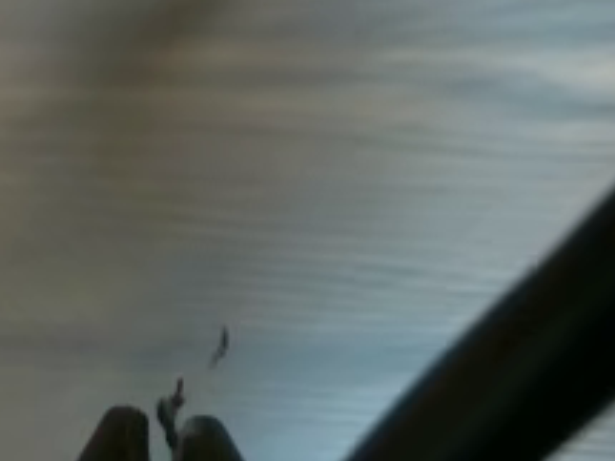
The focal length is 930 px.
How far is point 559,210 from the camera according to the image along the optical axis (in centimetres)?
22.5

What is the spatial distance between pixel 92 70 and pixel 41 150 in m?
0.02

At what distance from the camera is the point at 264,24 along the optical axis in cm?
21.1

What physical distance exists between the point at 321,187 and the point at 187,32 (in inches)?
1.91

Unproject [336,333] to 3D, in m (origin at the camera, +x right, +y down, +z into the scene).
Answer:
(0.006, 0.025, 0.237)

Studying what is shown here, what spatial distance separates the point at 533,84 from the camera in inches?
8.49

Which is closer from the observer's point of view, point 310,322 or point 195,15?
point 195,15

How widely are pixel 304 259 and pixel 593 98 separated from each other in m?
0.07

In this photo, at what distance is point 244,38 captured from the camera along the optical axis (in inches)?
8.37

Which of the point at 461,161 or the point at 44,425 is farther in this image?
the point at 44,425

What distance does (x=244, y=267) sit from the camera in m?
0.23

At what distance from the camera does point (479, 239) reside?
8.97 inches

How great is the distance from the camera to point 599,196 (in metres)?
0.22

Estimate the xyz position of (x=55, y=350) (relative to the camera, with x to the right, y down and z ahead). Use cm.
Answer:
(-6.6, 3.1, 24.0)

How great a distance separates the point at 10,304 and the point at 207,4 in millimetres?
93

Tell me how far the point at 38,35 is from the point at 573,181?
5.07 inches

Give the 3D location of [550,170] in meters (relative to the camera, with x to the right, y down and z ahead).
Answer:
(0.055, -0.014, 0.222)

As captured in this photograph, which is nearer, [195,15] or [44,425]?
[195,15]

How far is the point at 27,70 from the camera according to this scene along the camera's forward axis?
215 millimetres

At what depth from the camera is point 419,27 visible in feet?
0.69

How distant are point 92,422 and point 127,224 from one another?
0.184 feet
